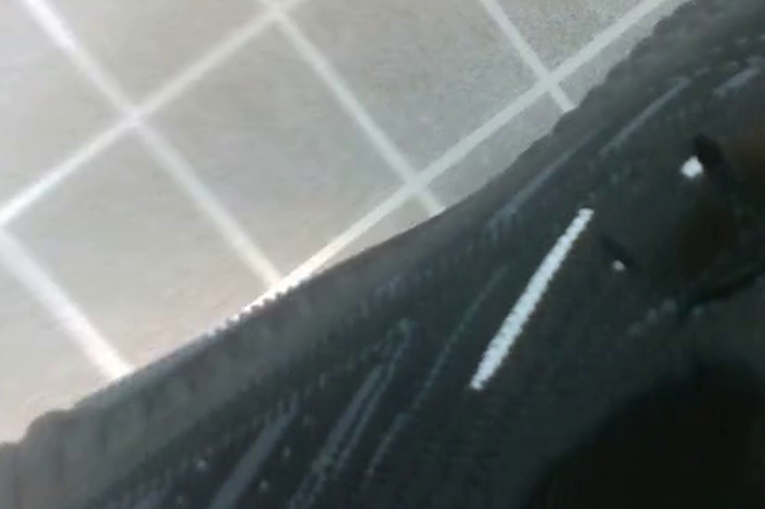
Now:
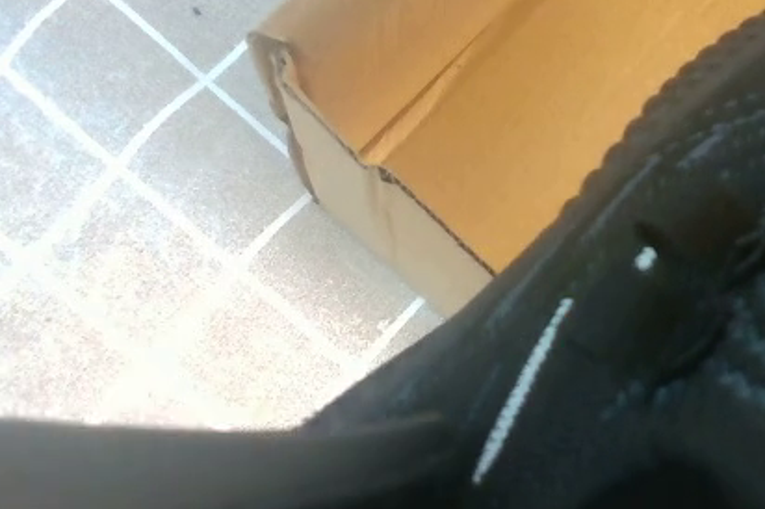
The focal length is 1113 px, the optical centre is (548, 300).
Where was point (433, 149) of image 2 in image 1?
out of view
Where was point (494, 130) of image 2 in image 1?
out of view
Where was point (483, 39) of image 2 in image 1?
out of view
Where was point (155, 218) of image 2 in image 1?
out of view
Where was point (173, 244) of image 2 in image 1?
out of view
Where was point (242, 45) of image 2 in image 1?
out of view
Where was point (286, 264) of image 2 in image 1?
out of view
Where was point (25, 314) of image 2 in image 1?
out of view
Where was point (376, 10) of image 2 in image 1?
out of view
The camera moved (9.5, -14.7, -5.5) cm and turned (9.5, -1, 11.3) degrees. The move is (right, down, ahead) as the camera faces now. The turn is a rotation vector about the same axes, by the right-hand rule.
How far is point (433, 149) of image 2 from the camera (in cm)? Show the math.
In image 1: out of view, so can't triangulate
Depth ≈ 35.5 cm
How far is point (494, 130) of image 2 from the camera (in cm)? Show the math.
In image 1: out of view, so can't triangulate
Depth ≈ 35.8 cm
